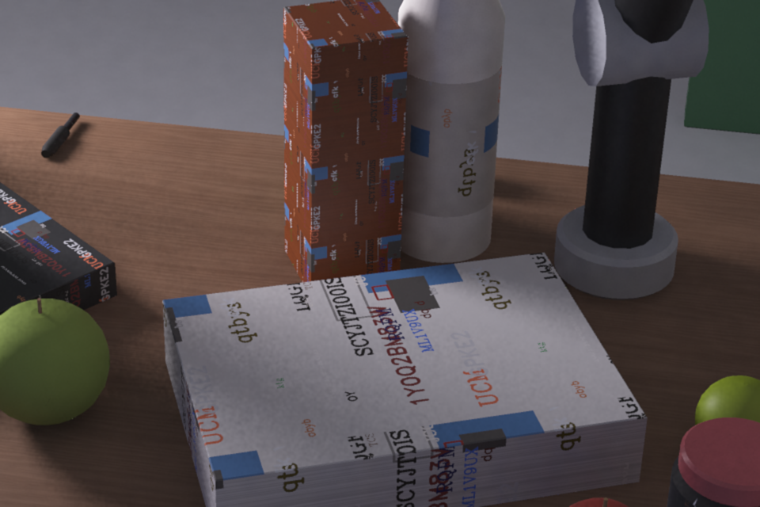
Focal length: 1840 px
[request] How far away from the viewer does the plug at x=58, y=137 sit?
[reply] approximately 1.51 meters
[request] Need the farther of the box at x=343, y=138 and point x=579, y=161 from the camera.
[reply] point x=579, y=161
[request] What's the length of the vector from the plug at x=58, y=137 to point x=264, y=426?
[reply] approximately 0.47 meters
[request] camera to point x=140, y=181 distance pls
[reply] approximately 1.47 meters
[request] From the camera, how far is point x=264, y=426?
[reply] approximately 1.12 meters
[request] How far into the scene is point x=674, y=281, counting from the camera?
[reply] approximately 1.36 meters
